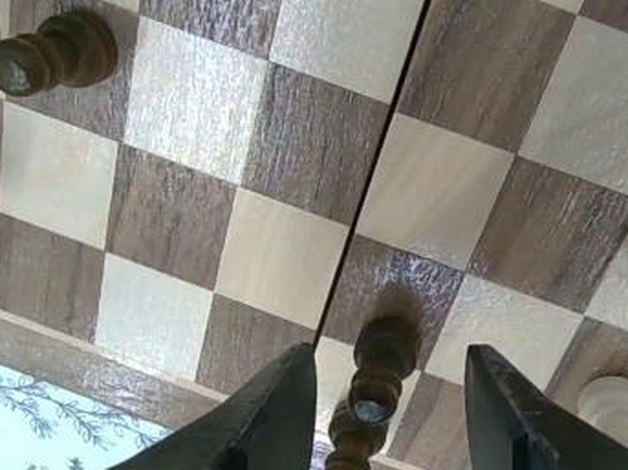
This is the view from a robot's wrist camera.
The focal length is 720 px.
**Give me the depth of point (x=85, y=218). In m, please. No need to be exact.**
0.19 metres.

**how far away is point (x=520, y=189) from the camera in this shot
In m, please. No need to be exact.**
0.15 metres.

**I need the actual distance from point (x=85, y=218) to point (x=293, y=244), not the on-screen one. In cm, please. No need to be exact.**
5 centimetres.

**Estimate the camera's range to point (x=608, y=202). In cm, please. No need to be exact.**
15 centimetres.

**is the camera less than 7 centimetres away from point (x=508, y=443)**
No.

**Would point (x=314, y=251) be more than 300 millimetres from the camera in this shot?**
No.

